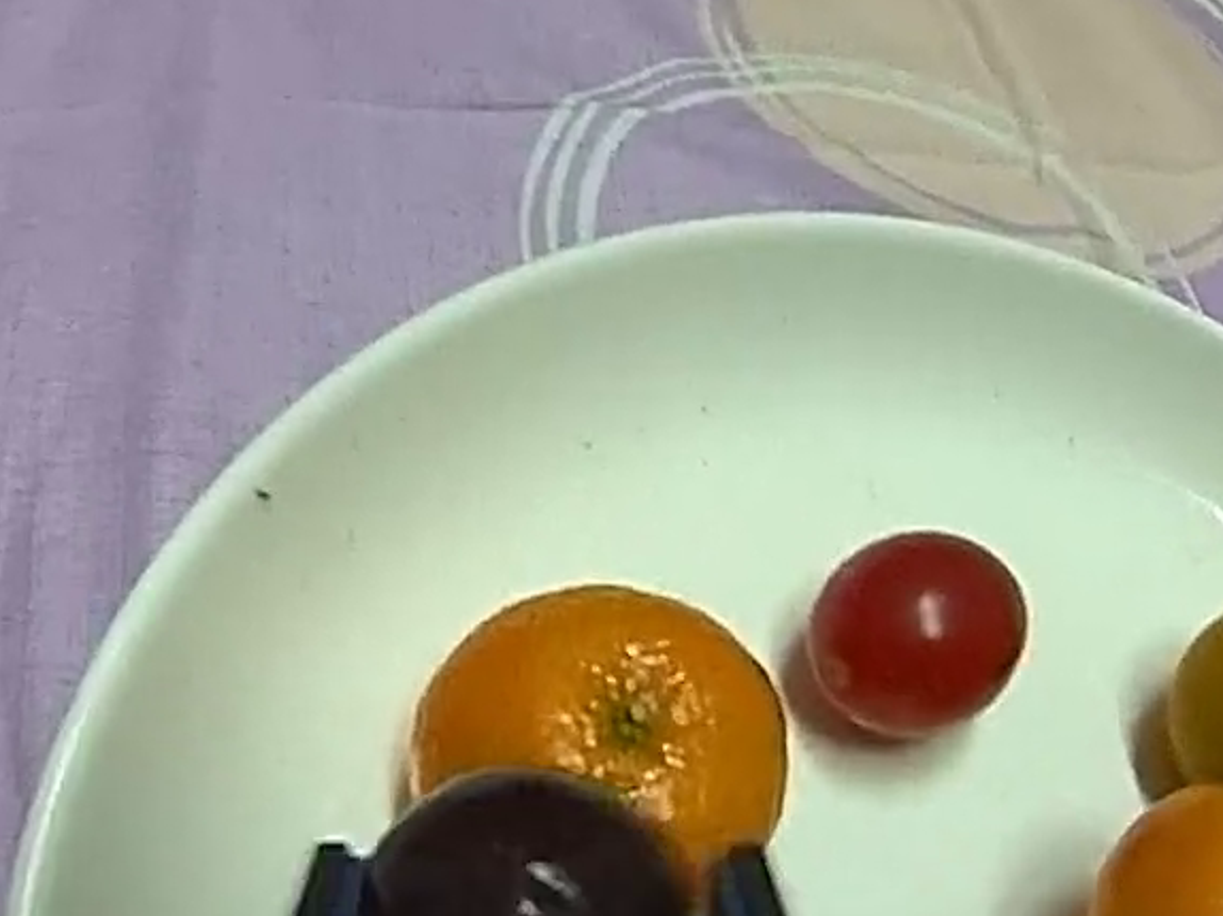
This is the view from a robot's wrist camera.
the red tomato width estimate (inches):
1.2
